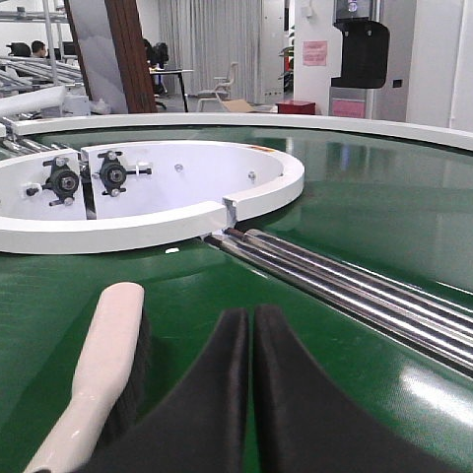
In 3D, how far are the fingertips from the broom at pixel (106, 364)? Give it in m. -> 0.228
